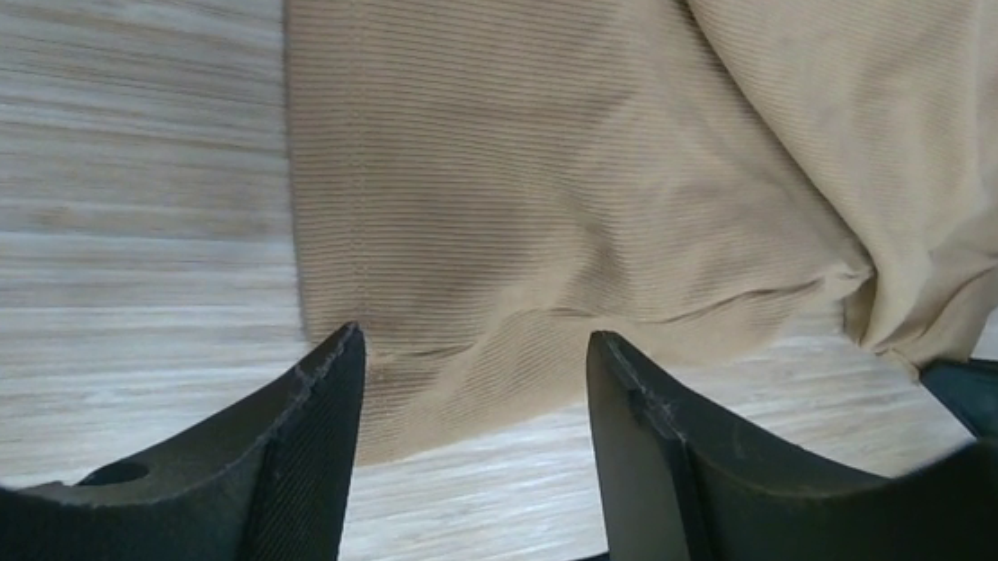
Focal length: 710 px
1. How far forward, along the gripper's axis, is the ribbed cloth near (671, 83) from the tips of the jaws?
about 85 mm
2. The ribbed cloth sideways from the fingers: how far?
right: 54 mm
